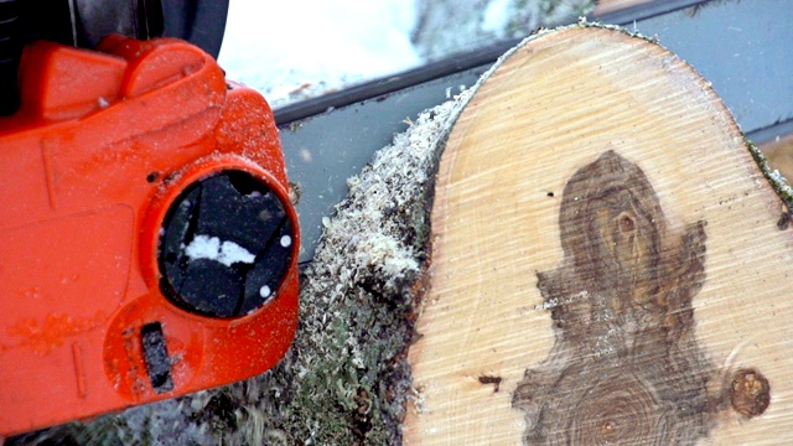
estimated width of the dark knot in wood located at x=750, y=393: 1.9 centimeters
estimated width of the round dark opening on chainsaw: 6.2 centimeters
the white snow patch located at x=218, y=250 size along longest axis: 3.0 centimeters
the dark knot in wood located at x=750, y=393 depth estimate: 63.9 centimeters
